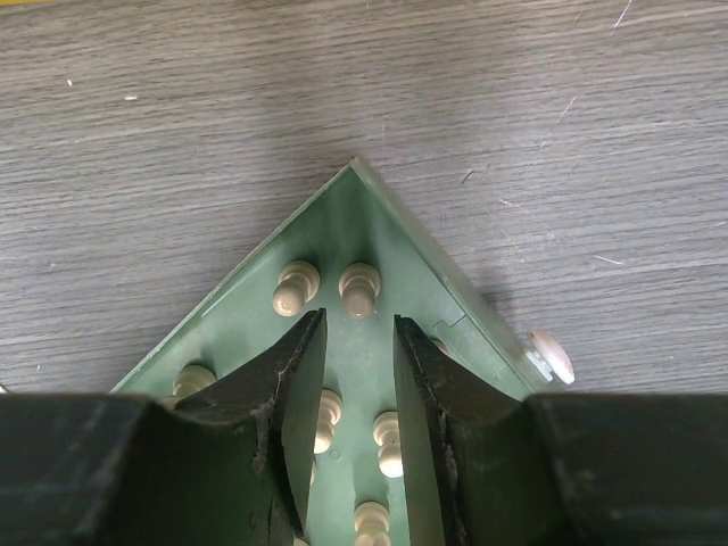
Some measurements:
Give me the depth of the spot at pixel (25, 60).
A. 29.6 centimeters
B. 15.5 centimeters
B.
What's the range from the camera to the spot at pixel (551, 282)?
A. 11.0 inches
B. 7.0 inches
B.
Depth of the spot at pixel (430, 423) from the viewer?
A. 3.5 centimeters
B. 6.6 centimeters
B.
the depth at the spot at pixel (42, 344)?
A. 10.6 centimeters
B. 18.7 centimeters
B.
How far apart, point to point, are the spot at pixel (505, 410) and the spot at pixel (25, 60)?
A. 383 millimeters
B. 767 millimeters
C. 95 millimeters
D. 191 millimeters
D.
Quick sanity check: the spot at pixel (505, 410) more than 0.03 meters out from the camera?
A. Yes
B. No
A.
